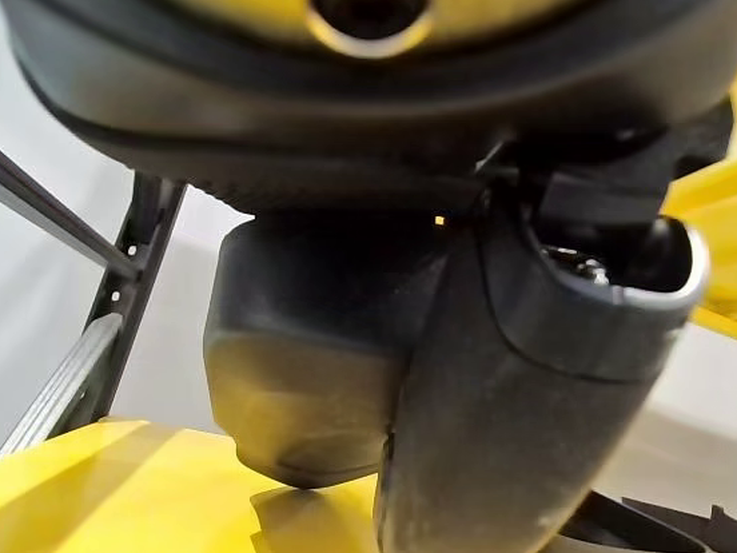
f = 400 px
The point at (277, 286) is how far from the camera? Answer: 0.088m
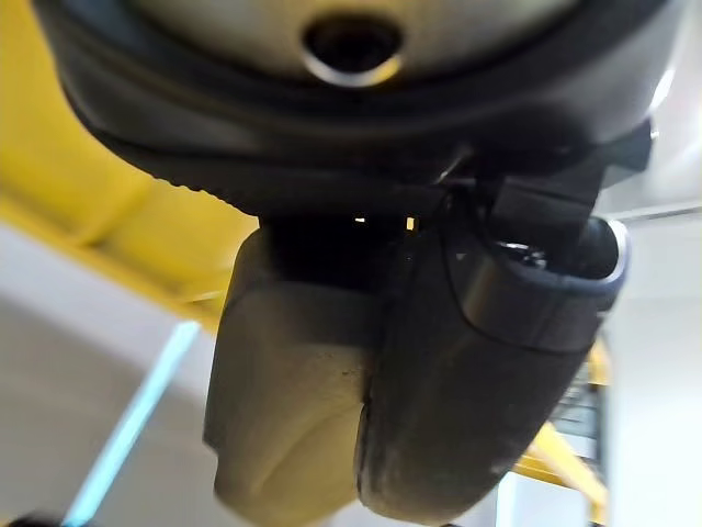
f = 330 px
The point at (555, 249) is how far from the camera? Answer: 0.061m
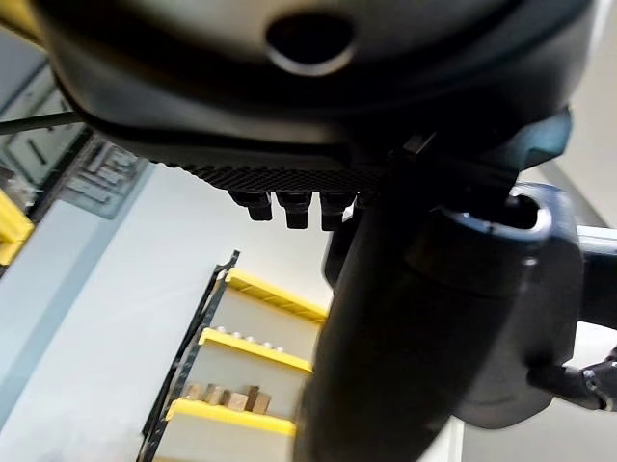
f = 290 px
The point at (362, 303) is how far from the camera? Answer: 0.070m
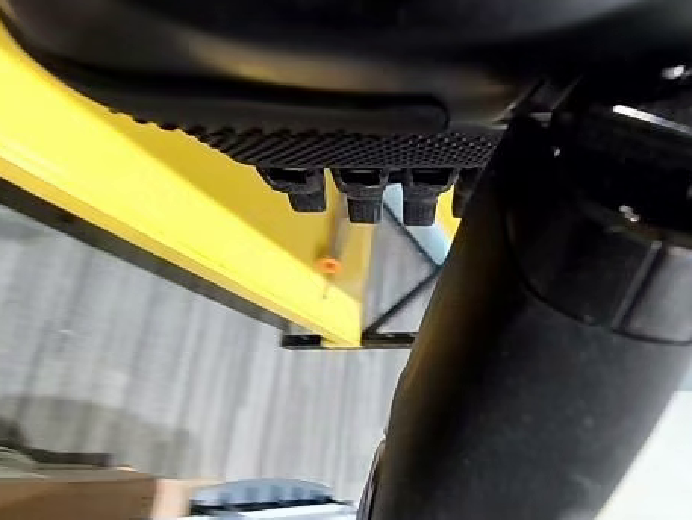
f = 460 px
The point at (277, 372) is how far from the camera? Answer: 0.975m
